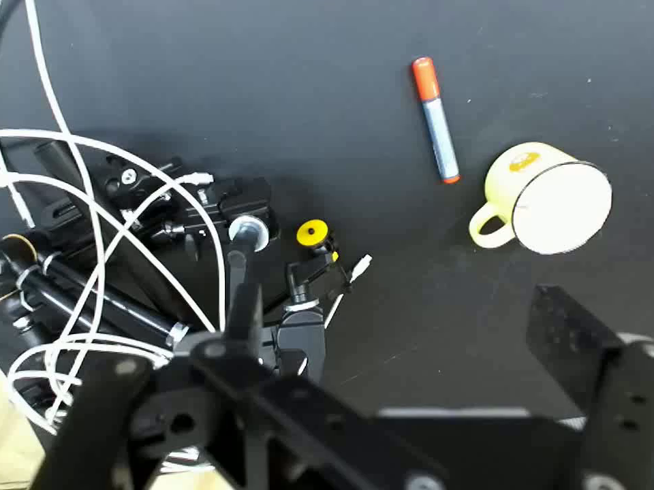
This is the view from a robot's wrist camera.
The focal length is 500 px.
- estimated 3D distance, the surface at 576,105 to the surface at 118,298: 0.511 m.
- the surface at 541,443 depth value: 0.090 m.
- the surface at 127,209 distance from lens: 0.488 m.
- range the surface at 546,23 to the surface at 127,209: 0.441 m.
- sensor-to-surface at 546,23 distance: 0.483 m.
